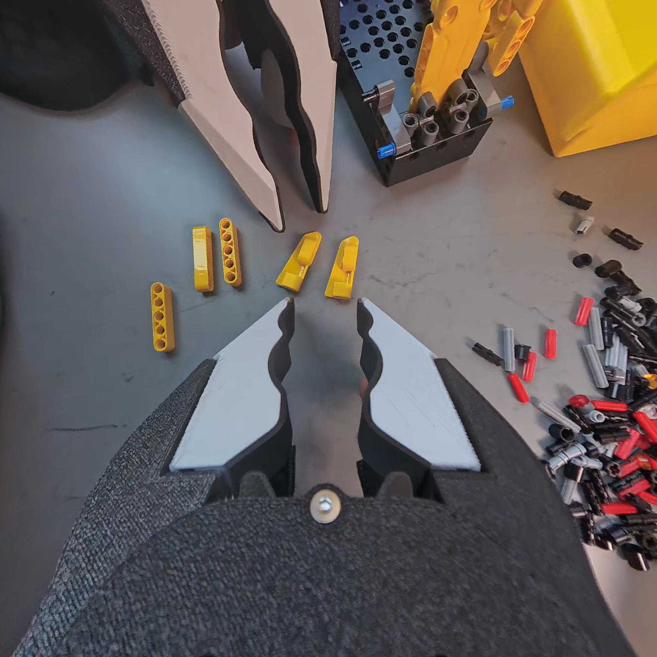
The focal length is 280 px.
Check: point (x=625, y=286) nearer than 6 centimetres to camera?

no

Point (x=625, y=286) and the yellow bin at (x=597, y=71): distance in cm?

Somewhere around 10.4 centimetres.

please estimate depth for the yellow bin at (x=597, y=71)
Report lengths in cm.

It's roughly 11.8 centimetres from the lens.

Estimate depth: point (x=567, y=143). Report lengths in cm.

15.4 centimetres or so.

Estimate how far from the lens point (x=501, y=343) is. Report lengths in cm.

Approximately 15.6 centimetres.

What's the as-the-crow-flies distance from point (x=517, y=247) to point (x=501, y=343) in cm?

About 5.8 centimetres.

